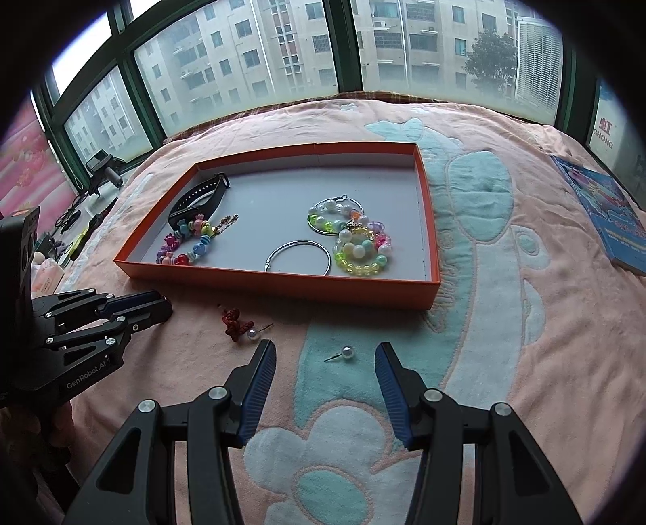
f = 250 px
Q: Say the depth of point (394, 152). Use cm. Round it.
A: 24 centimetres.
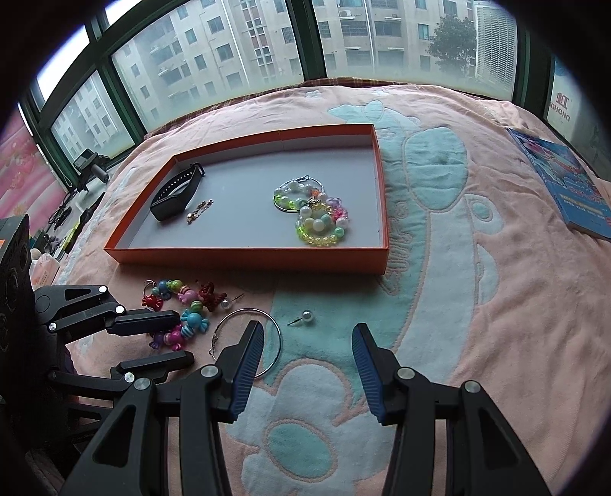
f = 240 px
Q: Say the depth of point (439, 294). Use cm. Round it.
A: 14 centimetres.
